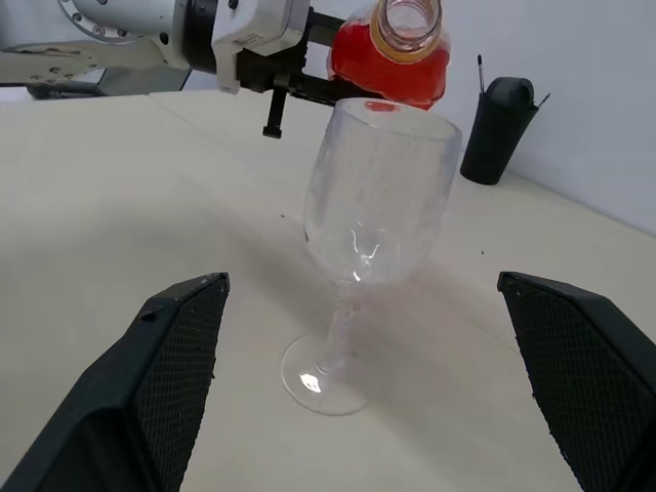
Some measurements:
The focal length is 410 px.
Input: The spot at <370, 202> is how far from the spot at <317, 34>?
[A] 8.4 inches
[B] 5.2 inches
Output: B
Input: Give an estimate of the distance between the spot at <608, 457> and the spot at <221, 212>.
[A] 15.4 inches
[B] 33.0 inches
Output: A
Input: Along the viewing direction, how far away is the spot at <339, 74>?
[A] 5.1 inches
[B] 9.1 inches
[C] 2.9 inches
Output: B
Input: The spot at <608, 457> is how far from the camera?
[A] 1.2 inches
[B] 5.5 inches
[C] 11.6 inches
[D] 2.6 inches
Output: D
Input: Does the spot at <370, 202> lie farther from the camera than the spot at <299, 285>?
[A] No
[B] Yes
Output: A
